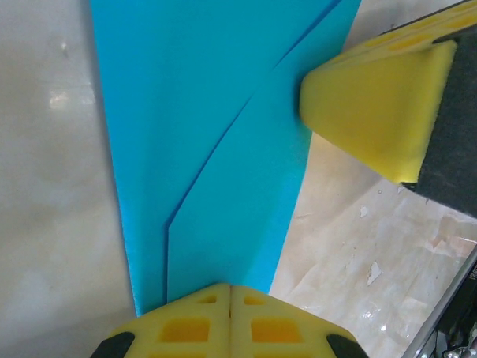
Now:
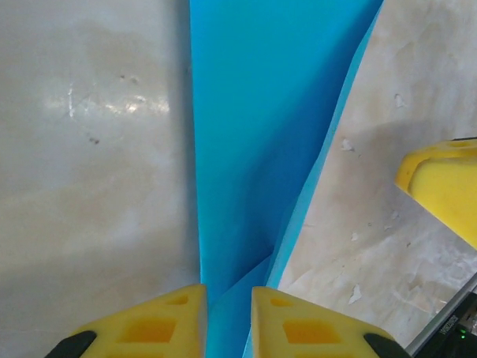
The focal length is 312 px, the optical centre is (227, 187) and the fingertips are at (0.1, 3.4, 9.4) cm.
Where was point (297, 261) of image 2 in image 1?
[296, 261]
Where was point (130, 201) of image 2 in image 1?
[26, 263]
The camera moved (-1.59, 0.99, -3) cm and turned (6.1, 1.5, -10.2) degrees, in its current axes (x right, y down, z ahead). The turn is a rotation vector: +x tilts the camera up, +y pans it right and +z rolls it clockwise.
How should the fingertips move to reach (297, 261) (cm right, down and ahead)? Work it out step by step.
Same point in image 1: (296, 261)
Lens distortion: small
Without the rotation = (296, 261) rotated by (-6.1, -1.5, 10.2) degrees = (272, 307)
Parallax in y = 307 - 261 = 46 px
Pixels from centre = 307 - 187 = 120 px
Depth = (focal length * move down - pixels from centre * move ahead) / parallax = (312 * 0.99 - 120 * (-3)) / 46 = (308.88 - (-360)) / 46 = 668.88 / 46 = 14.5 cm
Right of the camera = (x - centre x) * depth / focal length = (297 - 227) * 14.5 / 312 = 3.3 cm
Down from the camera = (y - centre y) * depth / focal length = (261 - 187) * 14.5 / 312 = 3.4 cm
Offset = (right, down, depth) - fingertips = (3.3, 3.4, 14.5) - (0.1, 3.4, 9.4) = (3.2, 0.0, 5.1) cm
Between the fingers? no
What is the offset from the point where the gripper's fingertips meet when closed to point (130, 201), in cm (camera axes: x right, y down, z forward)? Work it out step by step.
Same point in image 1: (26, 263)
Lens distortion: small
Without the rotation = (26, 263) rotated by (-6.1, -1.5, 10.2) degrees = (-5, 261)
Parallax in x = -5 - 130 = -135 px
Pixels from centre = -5 - 227 = -232 px
Depth = (focal length * move right - pixels from centre * move ahead) / parallax = (312 * (-1.59) - (-232) * (-3)) / (-135) = (-496.08 - 696) / (-135) = -1192.08 / (-135) = 8.8 cm
Right of the camera = (x - centre x) * depth / focal length = (130 - 227) * 8.8 / 312 = -2.7 cm
Down from the camera = (y - centre y) * depth / focal length = (201 - 187) * 8.8 / 312 = 0.4 cm
Offset = (right, down, depth) - fingertips = (-2.7, 0.4, 8.8) - (0.1, 3.4, 9.4) = (-2.8, -3.0, -0.6) cm
Between the fingers? no
